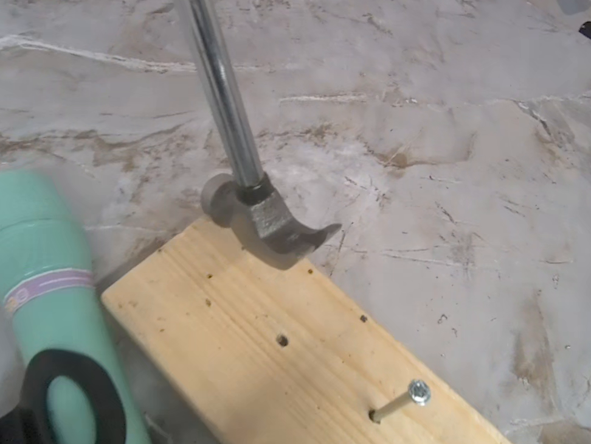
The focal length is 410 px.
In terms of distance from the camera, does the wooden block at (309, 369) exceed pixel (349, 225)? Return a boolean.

False

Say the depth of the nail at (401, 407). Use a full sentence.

Along the camera's viewing axis, the nail at (401, 407) is 0.152m out.

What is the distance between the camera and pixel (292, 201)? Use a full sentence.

From the viewpoint of this photo, pixel (292, 201) is 0.262m away.

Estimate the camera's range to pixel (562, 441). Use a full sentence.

From the viewpoint of this photo, pixel (562, 441) is 0.196m away.

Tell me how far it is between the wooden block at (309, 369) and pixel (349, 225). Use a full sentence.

The segment joining the wooden block at (309, 369) and pixel (349, 225) has a length of 0.106m.

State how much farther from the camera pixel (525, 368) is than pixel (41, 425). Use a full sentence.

The distance from the camera to pixel (525, 368) minus the distance to pixel (41, 425) comes out to 0.064m.

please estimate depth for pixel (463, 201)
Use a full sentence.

The depth of pixel (463, 201) is 0.274m.

